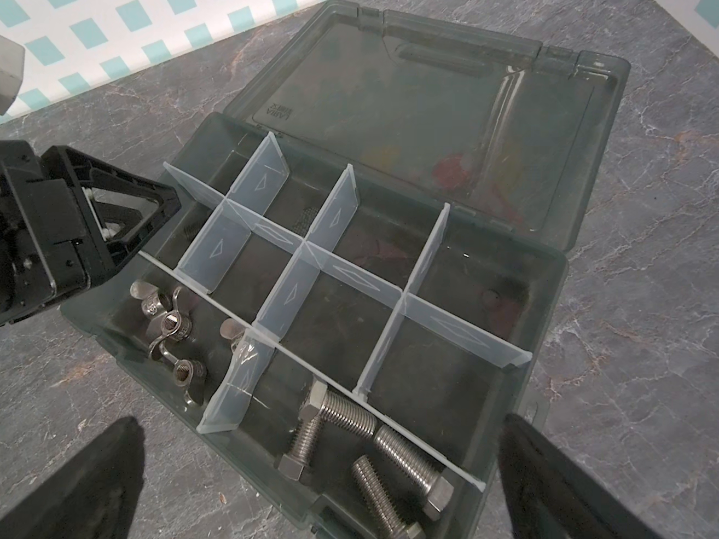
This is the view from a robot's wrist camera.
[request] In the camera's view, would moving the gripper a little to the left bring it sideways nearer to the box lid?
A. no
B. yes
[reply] A.
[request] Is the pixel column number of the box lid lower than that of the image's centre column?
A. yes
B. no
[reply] B.
